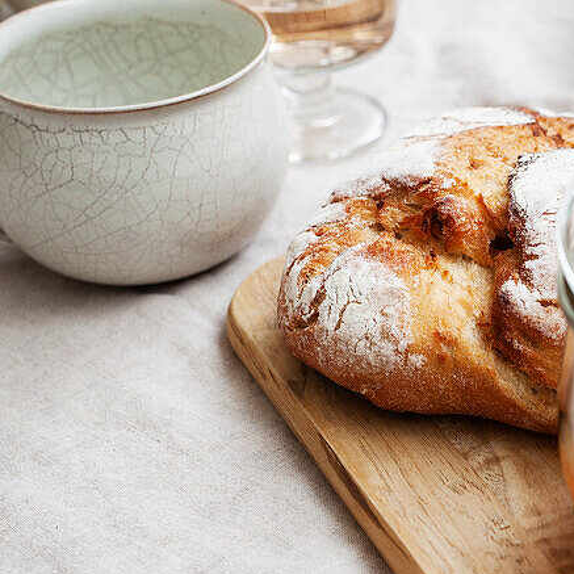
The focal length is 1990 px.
What depth would a depth sensor at the camera report for the flour dusted bread crust located at (443,268)? Use cm. Number only.
70.0

Would you say the flour dusted bread crust located at (443,268) is wider than 4cm?
yes

